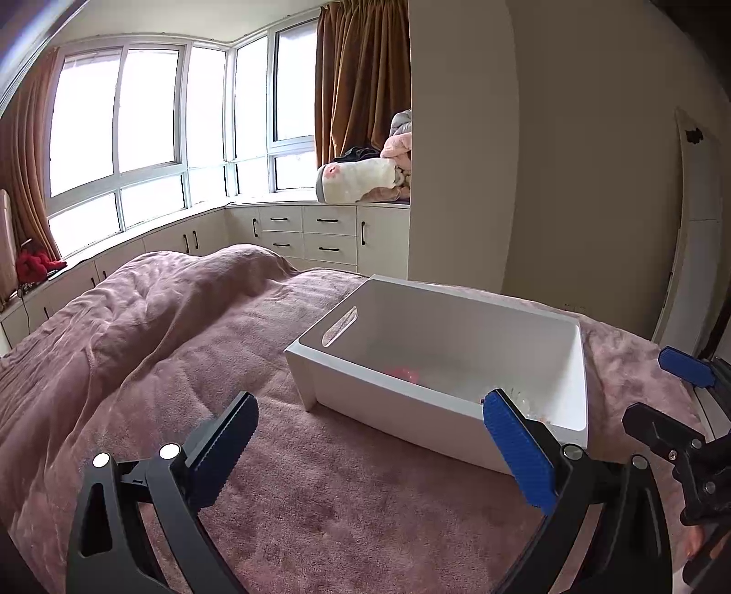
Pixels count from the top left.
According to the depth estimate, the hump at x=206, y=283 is 50.3 cm from the camera.
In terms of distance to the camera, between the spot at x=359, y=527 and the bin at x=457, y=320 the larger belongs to the bin at x=457, y=320.
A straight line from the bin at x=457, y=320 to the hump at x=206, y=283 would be 47.7 cm long.
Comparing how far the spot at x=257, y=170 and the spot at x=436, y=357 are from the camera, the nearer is the spot at x=436, y=357.
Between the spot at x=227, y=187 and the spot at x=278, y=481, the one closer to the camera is the spot at x=278, y=481.
